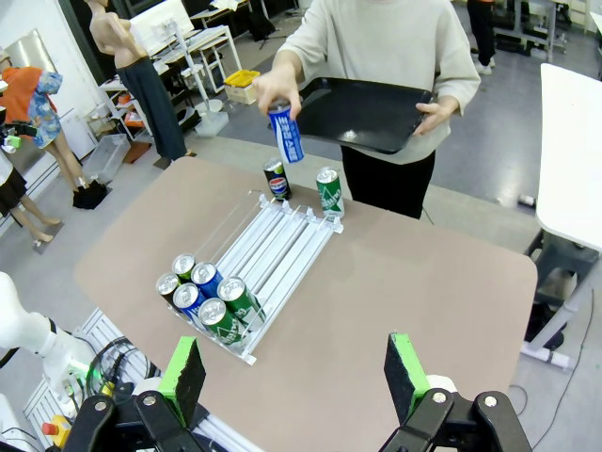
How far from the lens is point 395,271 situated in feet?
2.29

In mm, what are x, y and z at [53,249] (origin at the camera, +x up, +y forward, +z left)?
(-152, 2550, 2282)

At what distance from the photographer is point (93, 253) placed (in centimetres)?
96.6

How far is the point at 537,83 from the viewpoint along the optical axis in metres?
2.65

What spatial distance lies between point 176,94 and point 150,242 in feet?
8.99

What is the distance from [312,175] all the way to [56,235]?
2.46 meters

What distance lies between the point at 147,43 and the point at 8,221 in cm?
282.6

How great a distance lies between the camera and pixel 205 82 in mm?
3494

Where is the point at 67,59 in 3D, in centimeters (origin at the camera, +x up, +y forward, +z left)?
(206.0, 300.8, 279.8)

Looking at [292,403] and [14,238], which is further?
[14,238]

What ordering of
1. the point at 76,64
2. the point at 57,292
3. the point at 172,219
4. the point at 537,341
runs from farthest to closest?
the point at 76,64 > the point at 57,292 > the point at 537,341 > the point at 172,219

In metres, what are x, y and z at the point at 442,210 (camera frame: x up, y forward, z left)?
(0.132, 1.917, -0.841)

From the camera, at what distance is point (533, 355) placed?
128.3 cm

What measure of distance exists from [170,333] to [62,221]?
2925 mm

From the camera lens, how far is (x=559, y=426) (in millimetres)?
1040

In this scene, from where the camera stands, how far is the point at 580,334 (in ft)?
4.17

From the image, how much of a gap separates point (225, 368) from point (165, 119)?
227.3 cm

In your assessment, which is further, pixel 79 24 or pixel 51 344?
pixel 79 24

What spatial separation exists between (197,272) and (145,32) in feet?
8.99

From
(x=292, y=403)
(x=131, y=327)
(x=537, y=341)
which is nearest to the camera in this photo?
(x=292, y=403)

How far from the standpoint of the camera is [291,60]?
0.74 meters

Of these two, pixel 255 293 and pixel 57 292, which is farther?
pixel 57 292

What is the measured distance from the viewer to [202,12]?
347.0cm
